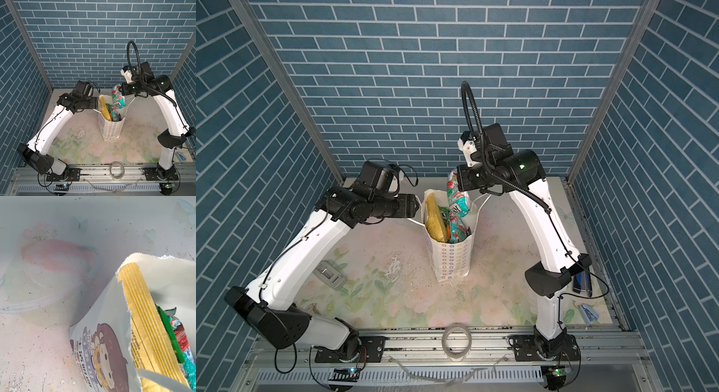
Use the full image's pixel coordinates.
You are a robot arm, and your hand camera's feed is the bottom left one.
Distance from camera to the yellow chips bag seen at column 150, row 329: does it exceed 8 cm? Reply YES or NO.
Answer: YES
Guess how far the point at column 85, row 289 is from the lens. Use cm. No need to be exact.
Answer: It's about 42 cm away.
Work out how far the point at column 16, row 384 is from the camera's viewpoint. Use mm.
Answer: That's 336 mm.
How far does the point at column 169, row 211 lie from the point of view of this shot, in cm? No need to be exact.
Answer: The camera is 55 cm from the point at column 169, row 211.
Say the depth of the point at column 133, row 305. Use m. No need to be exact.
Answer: I'd say 0.15 m.
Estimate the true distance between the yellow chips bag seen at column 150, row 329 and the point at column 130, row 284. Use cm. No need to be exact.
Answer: They're about 4 cm apart.
